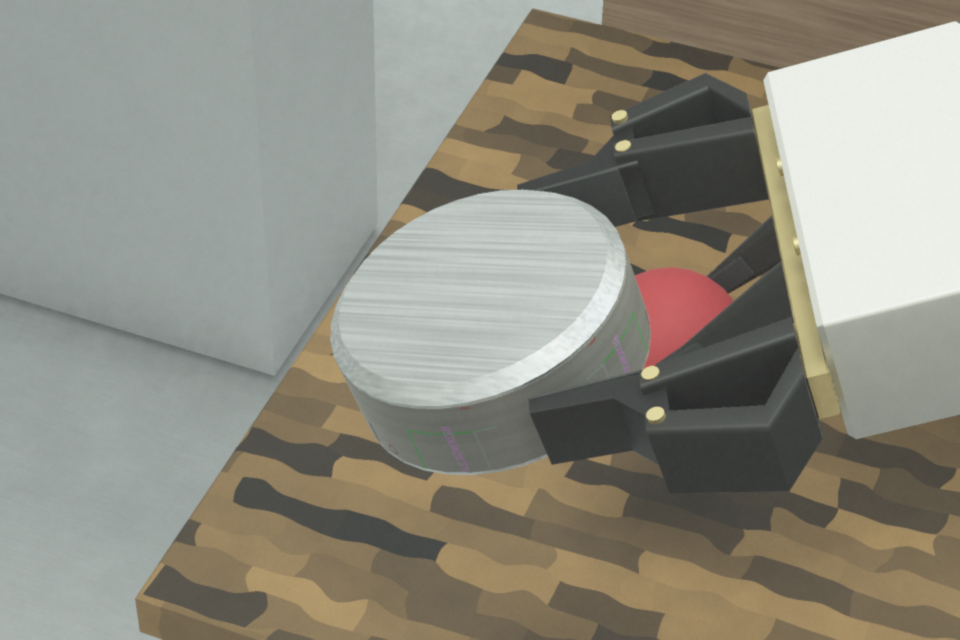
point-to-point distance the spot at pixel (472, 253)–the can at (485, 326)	0.032 metres
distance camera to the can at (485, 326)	0.547 metres
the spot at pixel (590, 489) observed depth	1.033 metres
